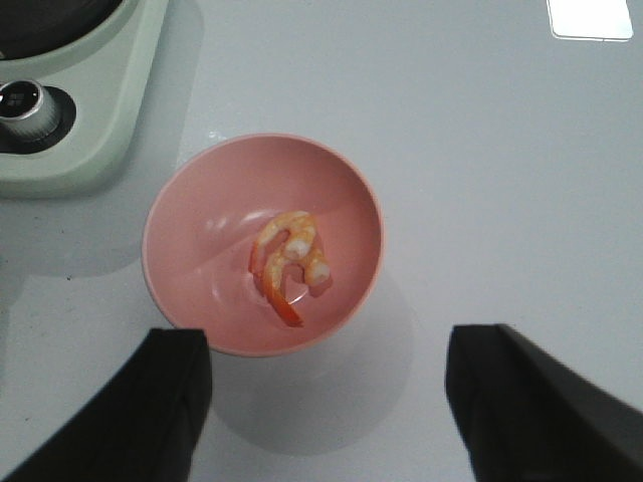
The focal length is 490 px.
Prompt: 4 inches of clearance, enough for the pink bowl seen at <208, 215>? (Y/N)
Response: N

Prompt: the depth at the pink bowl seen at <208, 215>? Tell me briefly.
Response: Approximately 12.5 inches.

